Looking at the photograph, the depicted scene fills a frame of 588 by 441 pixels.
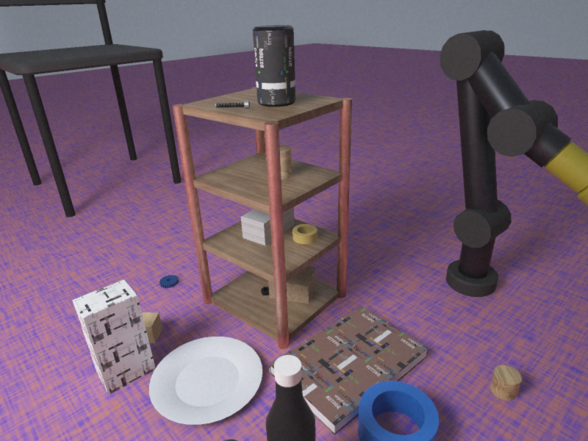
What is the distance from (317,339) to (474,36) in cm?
61.7

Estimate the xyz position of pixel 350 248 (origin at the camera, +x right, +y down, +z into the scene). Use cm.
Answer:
(14.9, 7.3, 112.8)

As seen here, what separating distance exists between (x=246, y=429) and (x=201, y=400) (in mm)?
95

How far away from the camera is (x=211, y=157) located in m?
1.823

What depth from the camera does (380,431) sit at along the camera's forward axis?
595 mm

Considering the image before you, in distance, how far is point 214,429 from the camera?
0.660 meters

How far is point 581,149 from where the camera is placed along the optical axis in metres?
0.696

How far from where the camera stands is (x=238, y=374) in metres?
0.751

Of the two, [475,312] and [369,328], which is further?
[475,312]

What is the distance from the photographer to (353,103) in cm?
268.5

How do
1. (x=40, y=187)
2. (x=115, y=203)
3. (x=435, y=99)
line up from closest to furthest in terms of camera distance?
(x=115, y=203) → (x=40, y=187) → (x=435, y=99)

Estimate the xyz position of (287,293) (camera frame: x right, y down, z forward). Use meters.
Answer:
(-0.013, 0.156, 0.904)

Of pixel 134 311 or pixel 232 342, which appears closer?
pixel 134 311

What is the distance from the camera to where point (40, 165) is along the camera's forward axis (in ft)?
5.927

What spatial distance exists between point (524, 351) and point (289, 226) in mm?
507

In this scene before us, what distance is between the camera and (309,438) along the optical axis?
1.624 ft

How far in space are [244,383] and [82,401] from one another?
27.2 cm
